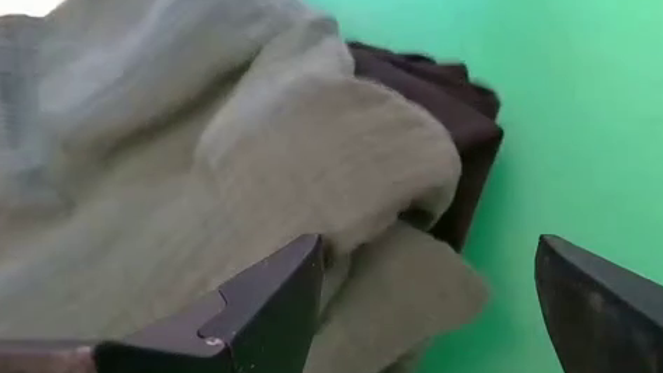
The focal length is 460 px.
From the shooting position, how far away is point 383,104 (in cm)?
13.5

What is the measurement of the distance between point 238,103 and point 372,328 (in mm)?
85

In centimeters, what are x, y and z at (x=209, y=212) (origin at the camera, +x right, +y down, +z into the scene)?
(-4.0, 0.9, 15.5)

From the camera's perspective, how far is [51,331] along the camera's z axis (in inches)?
6.69

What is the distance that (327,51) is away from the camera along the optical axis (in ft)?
0.519

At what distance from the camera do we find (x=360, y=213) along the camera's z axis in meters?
0.126

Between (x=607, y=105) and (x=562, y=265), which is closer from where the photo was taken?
(x=562, y=265)

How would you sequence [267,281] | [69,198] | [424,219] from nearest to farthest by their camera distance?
[267,281], [424,219], [69,198]

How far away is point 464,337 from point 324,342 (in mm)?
65

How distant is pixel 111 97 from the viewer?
0.191 meters

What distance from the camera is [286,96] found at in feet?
0.466

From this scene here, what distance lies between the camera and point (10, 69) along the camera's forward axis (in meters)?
0.244

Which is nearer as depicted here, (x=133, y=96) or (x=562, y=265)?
(x=562, y=265)

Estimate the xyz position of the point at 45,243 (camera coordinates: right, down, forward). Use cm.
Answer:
(-11.1, 2.2, 18.8)

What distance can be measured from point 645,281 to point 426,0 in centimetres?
20.8

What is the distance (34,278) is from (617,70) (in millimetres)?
246

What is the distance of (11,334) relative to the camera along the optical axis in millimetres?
174

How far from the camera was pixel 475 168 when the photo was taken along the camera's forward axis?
0.511 feet

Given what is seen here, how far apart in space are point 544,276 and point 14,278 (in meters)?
0.188

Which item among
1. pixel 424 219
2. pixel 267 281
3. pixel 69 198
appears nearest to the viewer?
pixel 267 281

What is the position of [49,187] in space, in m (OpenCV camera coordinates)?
(-0.116, 0.000, 0.199)

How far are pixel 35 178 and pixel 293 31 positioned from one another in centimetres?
12.8
